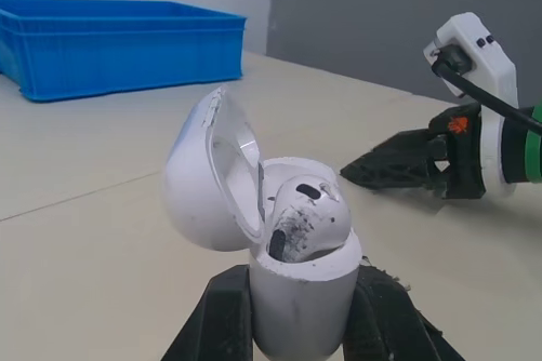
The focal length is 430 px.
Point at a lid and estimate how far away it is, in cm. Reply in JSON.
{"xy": [213, 170], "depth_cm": 6.6}
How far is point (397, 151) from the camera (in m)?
0.311
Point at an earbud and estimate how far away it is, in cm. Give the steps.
Position in the image: (309, 221)
Edges: (272, 218), (351, 218)
Size in pixels = 351 - 272 = 79 px
True size ~ 1.4 cm
Distance = focal length * true size / size in pixels = 430 * 1.4 / 79 = 7.6 cm
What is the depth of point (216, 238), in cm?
7.1
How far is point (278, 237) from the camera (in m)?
0.073
